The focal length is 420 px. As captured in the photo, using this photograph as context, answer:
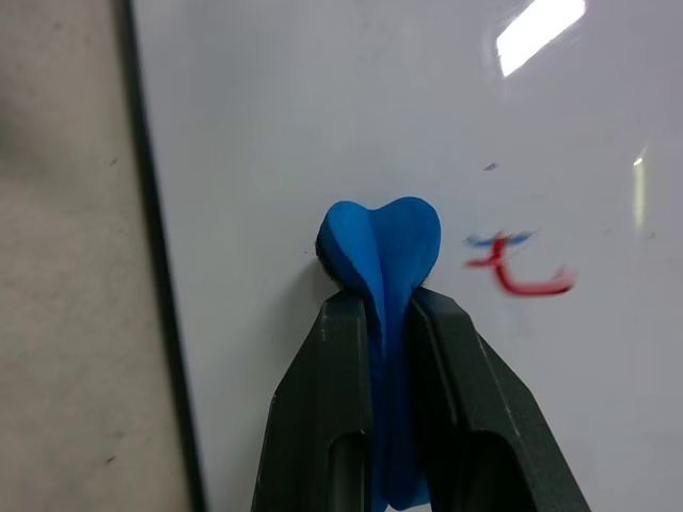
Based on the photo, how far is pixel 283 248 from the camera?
0.413 feet

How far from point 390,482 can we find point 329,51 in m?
0.123

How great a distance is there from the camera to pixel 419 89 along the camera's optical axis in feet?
0.417

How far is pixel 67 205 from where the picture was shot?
128mm

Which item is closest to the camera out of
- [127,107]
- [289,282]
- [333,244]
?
[333,244]

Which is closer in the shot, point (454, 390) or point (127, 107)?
point (454, 390)

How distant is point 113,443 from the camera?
117 millimetres

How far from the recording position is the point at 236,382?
122 mm

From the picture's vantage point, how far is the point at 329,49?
135 mm

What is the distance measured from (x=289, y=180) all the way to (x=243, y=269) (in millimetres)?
31

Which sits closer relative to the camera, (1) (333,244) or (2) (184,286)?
(1) (333,244)

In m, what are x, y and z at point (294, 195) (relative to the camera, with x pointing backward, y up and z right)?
(-0.129, 0.018, -0.013)

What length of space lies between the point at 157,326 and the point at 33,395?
0.135 feet

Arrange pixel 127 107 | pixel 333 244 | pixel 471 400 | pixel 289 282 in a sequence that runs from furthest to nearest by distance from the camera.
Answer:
1. pixel 127 107
2. pixel 289 282
3. pixel 333 244
4. pixel 471 400

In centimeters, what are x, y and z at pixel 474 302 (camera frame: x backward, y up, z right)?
(-11.4, -1.3, 3.8)

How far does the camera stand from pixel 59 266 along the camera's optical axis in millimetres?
120

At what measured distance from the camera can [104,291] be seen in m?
0.129

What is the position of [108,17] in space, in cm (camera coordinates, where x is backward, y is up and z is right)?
(-16.0, 9.2, -8.8)

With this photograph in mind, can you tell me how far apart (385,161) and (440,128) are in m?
0.019

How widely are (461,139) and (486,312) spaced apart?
50 mm

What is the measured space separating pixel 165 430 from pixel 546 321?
0.384ft

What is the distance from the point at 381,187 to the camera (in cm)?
12.4
